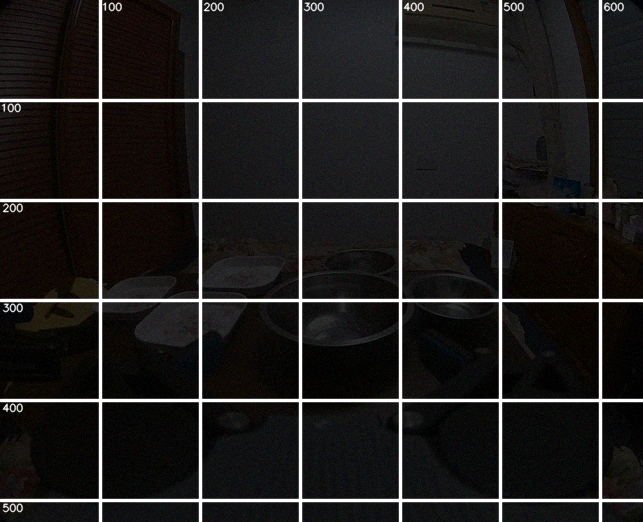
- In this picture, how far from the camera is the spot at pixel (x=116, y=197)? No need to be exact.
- about 0.9 m
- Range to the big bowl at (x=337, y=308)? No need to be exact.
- about 0.4 m
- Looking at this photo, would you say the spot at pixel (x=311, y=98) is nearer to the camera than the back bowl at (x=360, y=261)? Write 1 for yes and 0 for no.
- 0
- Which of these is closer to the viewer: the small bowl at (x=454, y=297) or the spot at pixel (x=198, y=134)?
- the small bowl at (x=454, y=297)
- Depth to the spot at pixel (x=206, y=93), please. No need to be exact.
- about 2.0 m
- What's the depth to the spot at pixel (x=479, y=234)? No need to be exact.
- about 2.1 m
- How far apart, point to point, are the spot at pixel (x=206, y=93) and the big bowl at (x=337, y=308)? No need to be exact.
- about 2.4 m
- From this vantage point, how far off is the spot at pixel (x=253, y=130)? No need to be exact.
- about 2.1 m
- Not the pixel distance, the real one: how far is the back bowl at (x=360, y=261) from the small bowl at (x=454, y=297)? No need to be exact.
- about 0.2 m
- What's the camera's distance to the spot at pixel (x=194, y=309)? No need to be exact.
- about 0.4 m
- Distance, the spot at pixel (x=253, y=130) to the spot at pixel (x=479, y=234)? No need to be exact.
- about 1.9 m
